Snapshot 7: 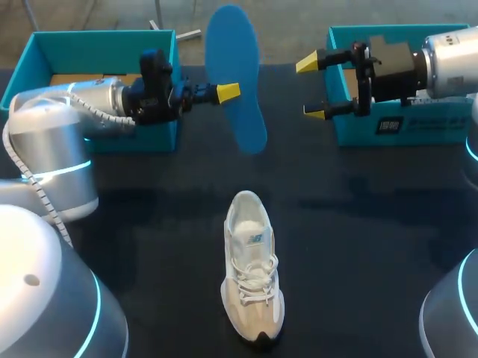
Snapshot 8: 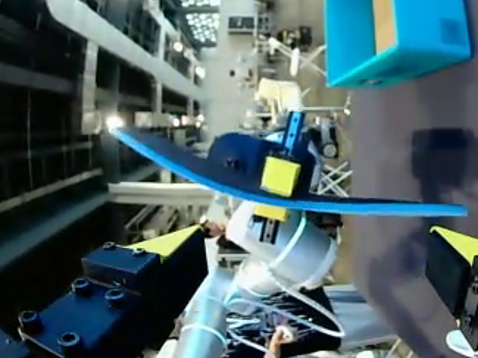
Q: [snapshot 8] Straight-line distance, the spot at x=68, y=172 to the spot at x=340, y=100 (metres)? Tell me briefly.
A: That's roughly 5.19 m.
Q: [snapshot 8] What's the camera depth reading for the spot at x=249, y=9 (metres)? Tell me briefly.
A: 6.61 m or so.
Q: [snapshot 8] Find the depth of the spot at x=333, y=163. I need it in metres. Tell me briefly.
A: Around 3.55 m.
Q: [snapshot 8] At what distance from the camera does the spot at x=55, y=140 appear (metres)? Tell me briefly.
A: Roughly 5.07 m.
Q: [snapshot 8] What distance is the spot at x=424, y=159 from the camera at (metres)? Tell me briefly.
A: It's roughly 0.53 m from the lens.
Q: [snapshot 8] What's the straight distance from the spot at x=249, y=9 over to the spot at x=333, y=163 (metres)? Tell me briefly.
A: About 5.00 m, straight-line.
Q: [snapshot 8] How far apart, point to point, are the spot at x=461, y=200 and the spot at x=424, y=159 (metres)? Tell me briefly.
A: Somewhere around 0.14 m.
